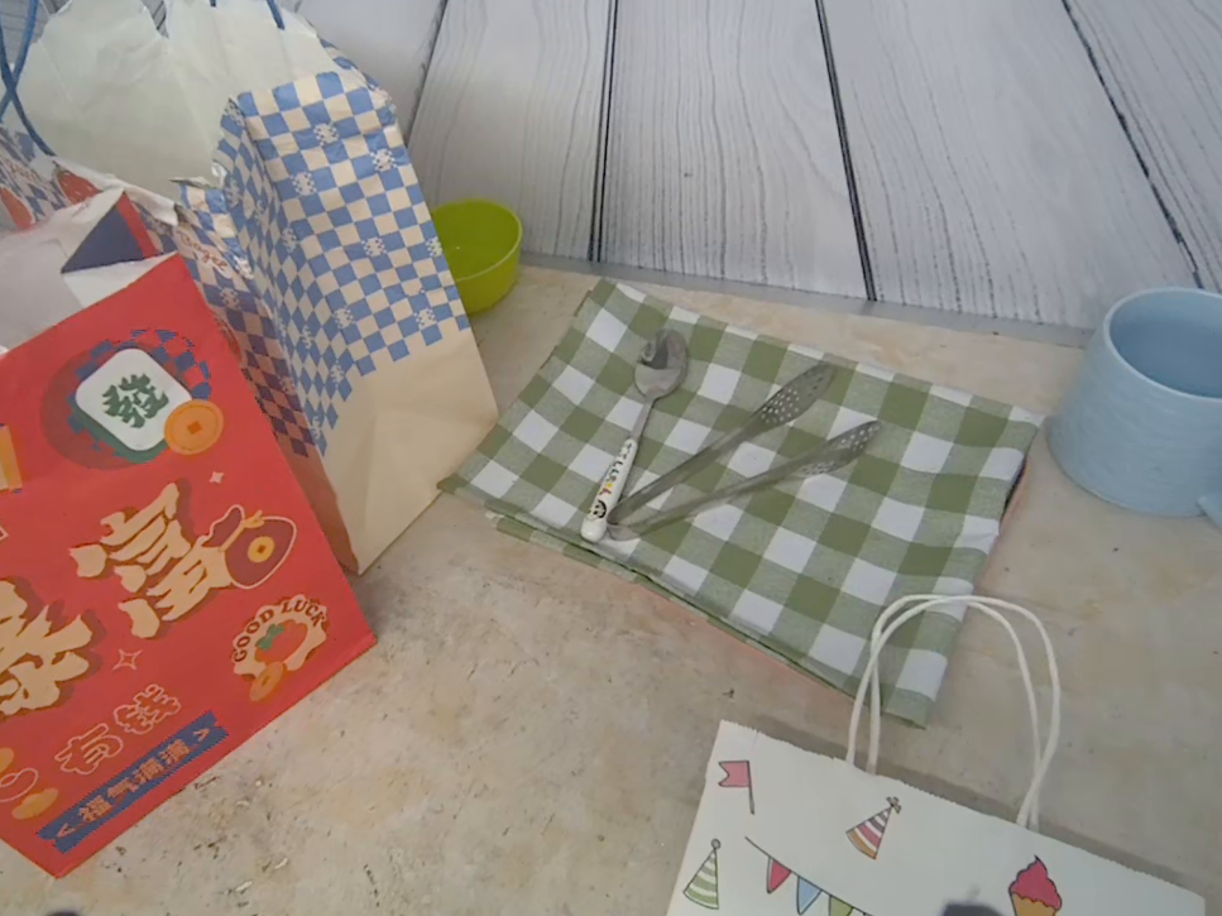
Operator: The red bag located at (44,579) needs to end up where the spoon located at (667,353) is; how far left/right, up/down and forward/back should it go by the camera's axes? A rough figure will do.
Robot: right 12 inches, up 4 inches, forward 9 inches
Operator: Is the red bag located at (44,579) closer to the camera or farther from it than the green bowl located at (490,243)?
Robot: closer
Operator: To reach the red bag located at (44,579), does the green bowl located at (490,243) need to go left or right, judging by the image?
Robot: left
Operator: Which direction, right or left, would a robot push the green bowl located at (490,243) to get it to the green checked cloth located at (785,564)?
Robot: right
